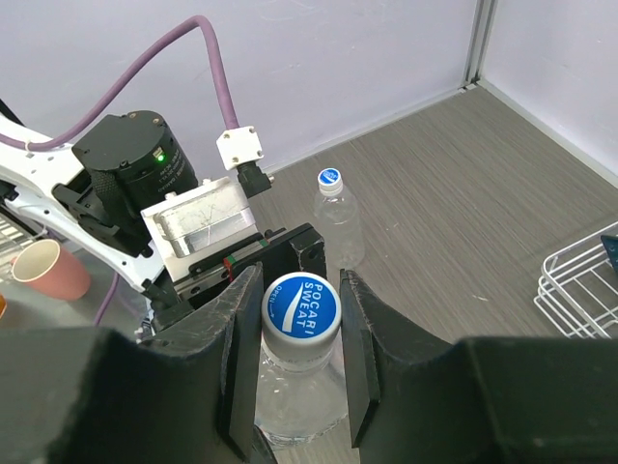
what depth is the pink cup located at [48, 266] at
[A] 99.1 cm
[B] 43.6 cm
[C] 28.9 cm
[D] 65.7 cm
D
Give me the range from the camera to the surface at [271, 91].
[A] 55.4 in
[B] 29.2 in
B
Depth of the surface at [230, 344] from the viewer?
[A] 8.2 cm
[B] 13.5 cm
A
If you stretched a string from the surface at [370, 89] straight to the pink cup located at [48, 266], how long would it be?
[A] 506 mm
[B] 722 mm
B
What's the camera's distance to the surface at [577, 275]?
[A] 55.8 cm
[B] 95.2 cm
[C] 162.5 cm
A
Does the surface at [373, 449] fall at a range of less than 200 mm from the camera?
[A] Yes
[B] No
A
